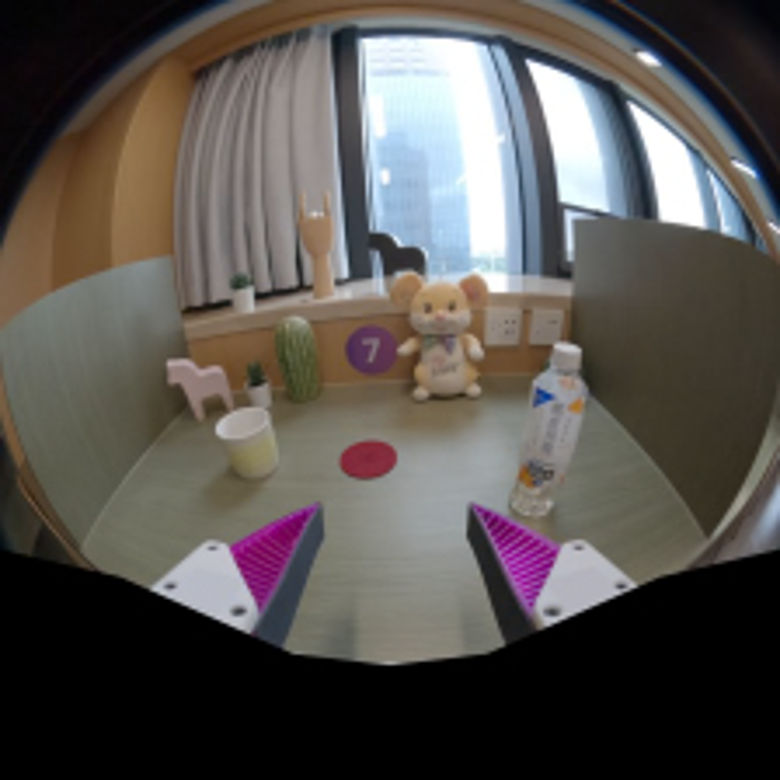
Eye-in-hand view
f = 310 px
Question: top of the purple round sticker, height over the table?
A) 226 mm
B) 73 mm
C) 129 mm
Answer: C)

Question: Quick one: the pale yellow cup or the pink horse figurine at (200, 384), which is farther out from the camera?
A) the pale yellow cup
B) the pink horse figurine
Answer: B)

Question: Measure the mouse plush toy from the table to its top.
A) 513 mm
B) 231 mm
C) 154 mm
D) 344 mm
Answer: B)

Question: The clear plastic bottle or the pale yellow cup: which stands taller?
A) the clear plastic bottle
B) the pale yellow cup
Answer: A)

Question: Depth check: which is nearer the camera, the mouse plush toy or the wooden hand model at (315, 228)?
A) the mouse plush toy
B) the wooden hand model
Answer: A)

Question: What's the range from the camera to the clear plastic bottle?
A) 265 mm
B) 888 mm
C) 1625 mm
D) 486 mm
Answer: A)

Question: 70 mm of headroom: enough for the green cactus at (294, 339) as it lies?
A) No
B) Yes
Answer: A)

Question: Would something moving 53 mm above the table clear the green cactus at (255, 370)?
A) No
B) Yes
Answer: A)

